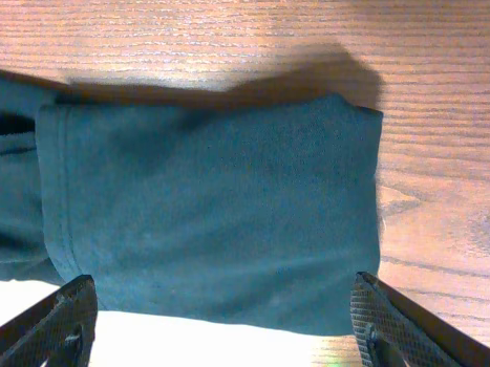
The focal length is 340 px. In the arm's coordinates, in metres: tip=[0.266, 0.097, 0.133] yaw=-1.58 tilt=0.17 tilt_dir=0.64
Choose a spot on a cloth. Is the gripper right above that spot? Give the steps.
Cloth: pixel (205, 206)
Where the gripper would land: (242, 182)
Offset right in the picture ≈ -0.022 m
Offset up in the picture ≈ -0.015 m
Picture right, in the arm's axes = (cos(yaw), sin(yaw)) = (cos(-1.58), sin(-1.58)) = (-0.009, -1.000)
Picture up, in the arm's axes = (-sin(yaw), cos(yaw)) = (1.000, -0.009)
Move = offset right × picture right + offset up × picture up = -0.022 × (-0.009, -1.000) + (-0.015) × (1.000, -0.009) = (-0.015, 0.022) m
New position = tip + move = (0.266, 0.097) + (-0.015, 0.022) = (0.251, 0.119) m
Length of the move = √((-0.015)² + 0.022²) = 0.027 m
Lined up (within 0.02 m)? 0.027 ≥ 0.02, so no
